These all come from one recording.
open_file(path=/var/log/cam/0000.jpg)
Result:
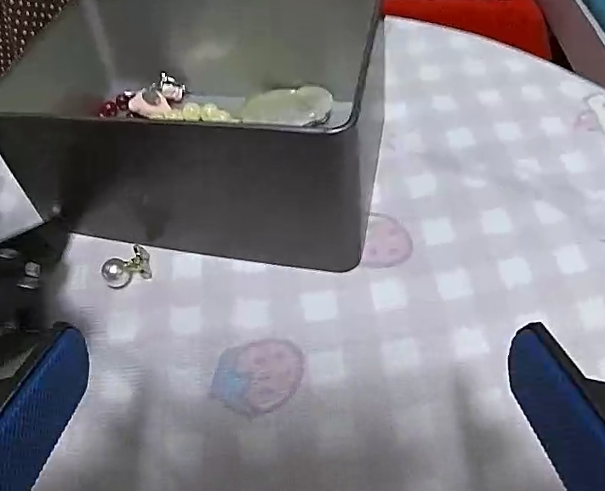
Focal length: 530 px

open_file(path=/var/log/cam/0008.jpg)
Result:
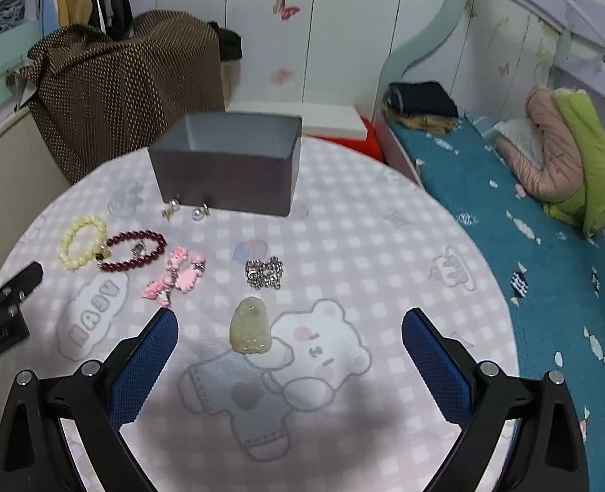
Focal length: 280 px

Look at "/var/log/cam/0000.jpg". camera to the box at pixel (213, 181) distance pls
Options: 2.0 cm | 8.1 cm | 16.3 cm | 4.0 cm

16.3 cm

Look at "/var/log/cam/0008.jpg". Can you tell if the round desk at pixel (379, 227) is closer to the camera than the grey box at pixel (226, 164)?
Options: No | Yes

No

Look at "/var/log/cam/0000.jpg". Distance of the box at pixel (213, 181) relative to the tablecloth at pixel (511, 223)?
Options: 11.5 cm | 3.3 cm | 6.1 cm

11.5 cm

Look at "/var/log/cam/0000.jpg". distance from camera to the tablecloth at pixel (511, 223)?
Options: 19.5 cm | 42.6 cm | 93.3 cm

19.5 cm

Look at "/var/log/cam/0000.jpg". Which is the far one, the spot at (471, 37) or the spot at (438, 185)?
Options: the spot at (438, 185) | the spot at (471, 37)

the spot at (471, 37)

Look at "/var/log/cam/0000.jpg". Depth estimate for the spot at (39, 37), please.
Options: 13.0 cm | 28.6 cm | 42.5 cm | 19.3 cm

19.3 cm

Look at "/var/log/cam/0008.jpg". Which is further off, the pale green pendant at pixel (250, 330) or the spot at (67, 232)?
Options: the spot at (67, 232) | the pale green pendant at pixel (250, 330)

the spot at (67, 232)

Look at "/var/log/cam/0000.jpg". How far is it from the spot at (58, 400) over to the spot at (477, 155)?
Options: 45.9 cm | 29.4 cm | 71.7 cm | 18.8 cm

18.8 cm

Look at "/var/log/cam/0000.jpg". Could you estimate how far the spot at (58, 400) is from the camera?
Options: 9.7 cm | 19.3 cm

9.7 cm

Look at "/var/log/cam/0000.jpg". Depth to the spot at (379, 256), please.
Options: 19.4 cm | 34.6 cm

19.4 cm

